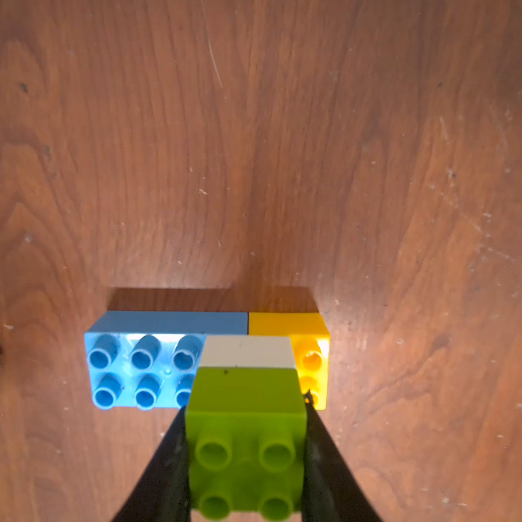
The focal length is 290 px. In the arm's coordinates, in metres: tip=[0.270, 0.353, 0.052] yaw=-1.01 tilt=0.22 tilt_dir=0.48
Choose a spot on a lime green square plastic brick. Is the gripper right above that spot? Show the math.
Lime green square plastic brick: at (246, 436)
Going straight down, the gripper lands at: (256, 425)
Offset right in the picture ≈ -0.003 m
Offset up in the picture ≈ 0.015 m, ignoring height (the point only appears below the landing spot because of the viewpoint)
Picture right, in the arm's axes = (cos(yaw), sin(yaw)) = (cos(-1.01), sin(-1.01)) = (0.532, -0.847)
Picture up, in the arm's axes = (-sin(yaw), cos(yaw)) = (0.847, 0.532)
Move = offset right × picture right + offset up × picture up = -0.003 × (0.532, -0.847) + 0.015 × (0.847, 0.532) = (0.011, 0.011) m
Target = tip + move = (0.270, 0.353) + (0.011, 0.011) = (0.281, 0.364) m
Length of the move = √(0.011² + 0.011²) = 0.016 m
Lined up (within 0.02 m)? 0.016 < 0.02, so yes
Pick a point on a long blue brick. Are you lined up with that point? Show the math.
Long blue brick: at (135, 361)
Going straight down, the gripper lands at: (256, 425)
Offset right in the picture ≈ -0.046 m
Offset up in the picture ≈ 0.010 m
Picture right, in the arm's axes = (cos(yaw), sin(yaw)) = (cos(-1.01), sin(-1.01)) = (0.532, -0.847)
Picture up, in the arm's axes = (-sin(yaw), cos(yaw)) = (0.847, 0.532)
Move = offset right × picture right + offset up × picture up = -0.046 × (0.532, -0.847) + 0.010 × (0.847, 0.532) = (-0.016, 0.044) m
Target = tip + move = (0.270, 0.353) + (-0.016, 0.044) = (0.254, 0.397) m
Length of the move = √((-0.016)² + 0.044²) = 0.047 m
Lined up (within 0.02 m)? 0.047 ≥ 0.02, so no
